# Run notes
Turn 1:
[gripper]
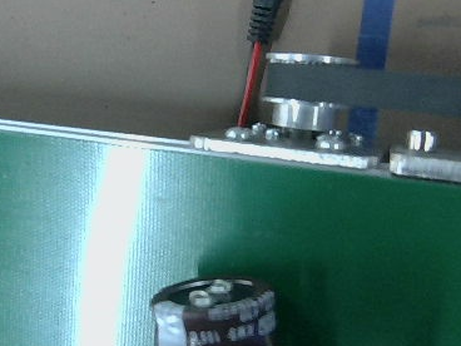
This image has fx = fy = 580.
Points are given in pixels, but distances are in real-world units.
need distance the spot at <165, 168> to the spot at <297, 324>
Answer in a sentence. That's roughly 5.5 cm.
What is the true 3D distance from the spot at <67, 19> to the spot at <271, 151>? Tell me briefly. 12.6 cm
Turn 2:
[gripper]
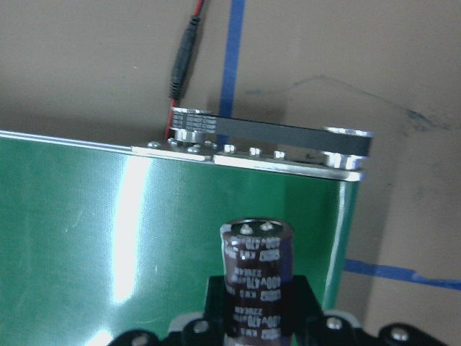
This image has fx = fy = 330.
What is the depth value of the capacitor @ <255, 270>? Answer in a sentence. It's roughly 12.9 cm from the lens.
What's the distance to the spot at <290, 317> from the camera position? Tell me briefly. Depth: 12.5 cm.
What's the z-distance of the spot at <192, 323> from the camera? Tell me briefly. 11.4 cm or so.
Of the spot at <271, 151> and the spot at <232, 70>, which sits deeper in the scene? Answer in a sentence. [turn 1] The spot at <232, 70> is the farther one.
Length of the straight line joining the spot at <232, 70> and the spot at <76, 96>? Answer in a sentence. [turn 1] They're about 6.6 cm apart.
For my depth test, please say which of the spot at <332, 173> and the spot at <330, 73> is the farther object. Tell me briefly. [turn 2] Farther: the spot at <330, 73>
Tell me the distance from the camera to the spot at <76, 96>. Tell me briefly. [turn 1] Approximately 23.6 cm.
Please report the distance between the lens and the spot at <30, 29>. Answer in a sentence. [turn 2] It's about 26.6 cm away.
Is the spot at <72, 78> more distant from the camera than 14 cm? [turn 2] Yes.
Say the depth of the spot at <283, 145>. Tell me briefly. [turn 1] About 15.4 cm from the camera.
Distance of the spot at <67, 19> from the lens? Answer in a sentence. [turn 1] It's roughly 23.4 cm from the lens.
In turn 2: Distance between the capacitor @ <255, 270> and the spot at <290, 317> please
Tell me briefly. roughly 2.1 cm
